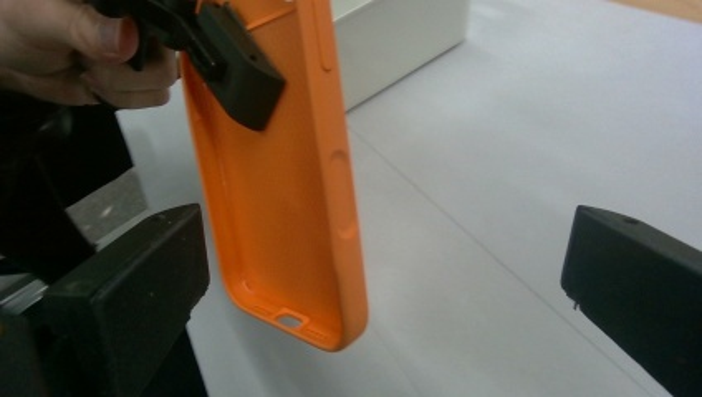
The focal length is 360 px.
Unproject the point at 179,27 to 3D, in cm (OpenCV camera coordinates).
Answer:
(-5.8, -5.8, 12.1)

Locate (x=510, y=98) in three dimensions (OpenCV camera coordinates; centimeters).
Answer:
(14.4, -8.9, 32.2)

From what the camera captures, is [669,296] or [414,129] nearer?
[669,296]

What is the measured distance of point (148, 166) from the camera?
38.6 centimetres

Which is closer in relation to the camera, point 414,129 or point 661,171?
point 661,171

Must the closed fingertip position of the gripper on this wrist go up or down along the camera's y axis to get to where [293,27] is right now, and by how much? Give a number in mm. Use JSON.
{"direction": "up", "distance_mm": 58}

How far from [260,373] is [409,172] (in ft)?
0.60

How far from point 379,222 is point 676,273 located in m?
0.22

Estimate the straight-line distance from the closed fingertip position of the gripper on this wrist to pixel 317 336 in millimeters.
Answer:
50

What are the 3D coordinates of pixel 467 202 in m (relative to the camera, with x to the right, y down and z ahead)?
(0.087, 0.003, 0.268)

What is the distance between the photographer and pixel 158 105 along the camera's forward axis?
0.677ft

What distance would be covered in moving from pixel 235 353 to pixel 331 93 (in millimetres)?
209

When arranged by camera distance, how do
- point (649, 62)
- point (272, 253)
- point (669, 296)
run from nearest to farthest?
point (669, 296) < point (272, 253) < point (649, 62)

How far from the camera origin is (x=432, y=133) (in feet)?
1.04

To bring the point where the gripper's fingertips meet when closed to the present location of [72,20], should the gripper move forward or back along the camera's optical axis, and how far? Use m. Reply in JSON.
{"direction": "forward", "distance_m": 0.022}

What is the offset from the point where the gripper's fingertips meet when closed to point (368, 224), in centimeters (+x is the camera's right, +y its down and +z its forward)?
(0.5, 1.4, 16.5)

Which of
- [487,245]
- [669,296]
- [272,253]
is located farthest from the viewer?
[487,245]

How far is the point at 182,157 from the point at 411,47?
26.0 centimetres

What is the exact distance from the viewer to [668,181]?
0.24m

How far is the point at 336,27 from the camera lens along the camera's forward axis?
288mm

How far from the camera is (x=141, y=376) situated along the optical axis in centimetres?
6.4

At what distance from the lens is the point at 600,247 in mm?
74

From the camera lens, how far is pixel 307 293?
138 mm

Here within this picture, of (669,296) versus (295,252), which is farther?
(295,252)

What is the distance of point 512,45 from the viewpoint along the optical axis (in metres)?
0.36

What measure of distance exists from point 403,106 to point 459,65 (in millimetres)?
78

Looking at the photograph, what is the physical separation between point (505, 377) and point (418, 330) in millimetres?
54
